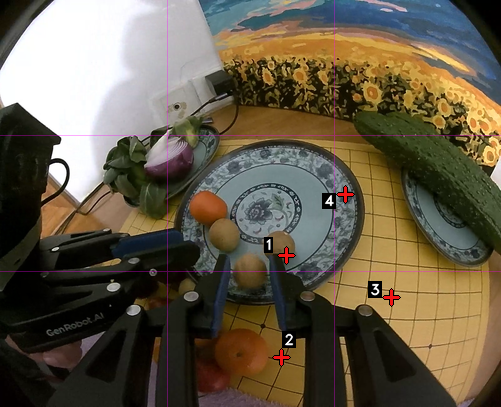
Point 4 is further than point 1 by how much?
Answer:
Approximately 2.2 cm.
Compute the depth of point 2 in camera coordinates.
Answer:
Approximately 10.7 cm.
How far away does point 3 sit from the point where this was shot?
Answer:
Approximately 10.6 cm.
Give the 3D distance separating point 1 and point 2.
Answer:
Approximately 7.9 cm.
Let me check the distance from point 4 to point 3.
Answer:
Approximately 9.8 cm.
